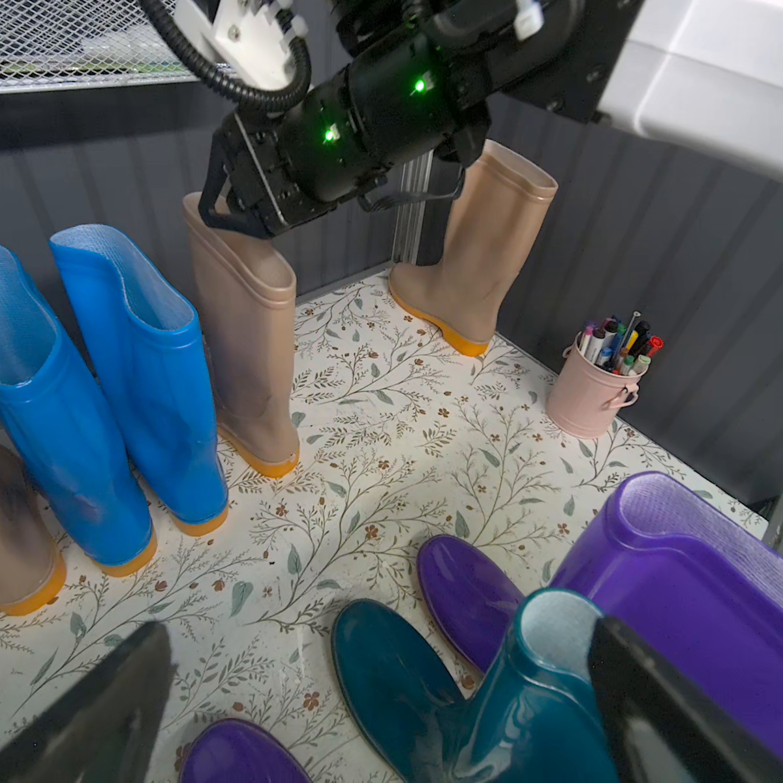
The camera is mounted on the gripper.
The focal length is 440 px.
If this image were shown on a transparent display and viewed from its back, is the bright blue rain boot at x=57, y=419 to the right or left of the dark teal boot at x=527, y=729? right
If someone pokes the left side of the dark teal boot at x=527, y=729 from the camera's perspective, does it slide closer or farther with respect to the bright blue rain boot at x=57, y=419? farther
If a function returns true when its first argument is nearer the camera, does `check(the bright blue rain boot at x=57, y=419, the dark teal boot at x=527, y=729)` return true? no
